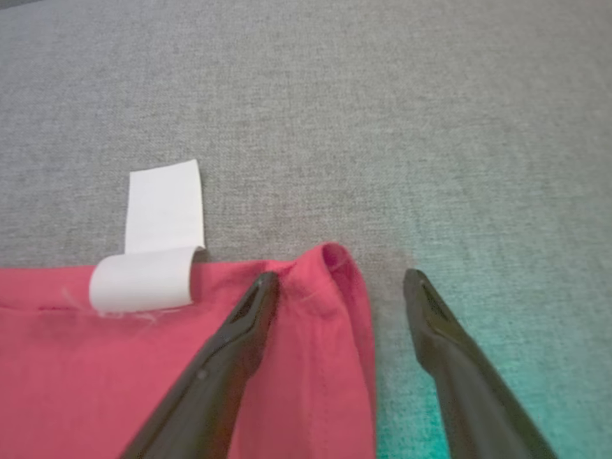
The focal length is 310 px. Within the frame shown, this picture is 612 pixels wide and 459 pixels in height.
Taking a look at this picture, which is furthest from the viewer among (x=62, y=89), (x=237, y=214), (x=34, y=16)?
(x=34, y=16)

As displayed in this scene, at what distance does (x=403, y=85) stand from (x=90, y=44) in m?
0.149

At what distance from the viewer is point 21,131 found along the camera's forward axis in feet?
0.448

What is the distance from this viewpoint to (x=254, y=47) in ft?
0.490

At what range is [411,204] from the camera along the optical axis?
0.356 feet

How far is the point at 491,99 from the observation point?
12.6 cm

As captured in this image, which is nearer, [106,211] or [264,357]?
[264,357]

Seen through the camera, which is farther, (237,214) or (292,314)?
(237,214)

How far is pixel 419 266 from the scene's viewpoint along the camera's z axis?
0.100m

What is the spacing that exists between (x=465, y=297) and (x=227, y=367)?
0.241ft

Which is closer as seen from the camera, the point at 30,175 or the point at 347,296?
the point at 347,296

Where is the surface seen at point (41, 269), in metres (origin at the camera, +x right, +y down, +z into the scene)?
(-0.081, 0.012, 0.101)

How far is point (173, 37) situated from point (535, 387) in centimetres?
20.2

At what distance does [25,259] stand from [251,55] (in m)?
0.117

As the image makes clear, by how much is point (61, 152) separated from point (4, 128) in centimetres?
3.4

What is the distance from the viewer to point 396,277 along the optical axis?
99mm

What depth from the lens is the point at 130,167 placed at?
12.3 centimetres

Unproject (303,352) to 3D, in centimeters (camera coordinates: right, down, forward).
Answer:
(-0.1, 3.5, 8.6)

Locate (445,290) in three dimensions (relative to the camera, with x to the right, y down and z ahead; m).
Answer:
(0.045, 0.019, 0.096)

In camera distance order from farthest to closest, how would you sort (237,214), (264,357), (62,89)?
(62,89) > (237,214) > (264,357)

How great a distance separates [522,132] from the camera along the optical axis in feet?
0.388

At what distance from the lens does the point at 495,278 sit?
3.79 inches

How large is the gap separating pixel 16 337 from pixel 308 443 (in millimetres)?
88
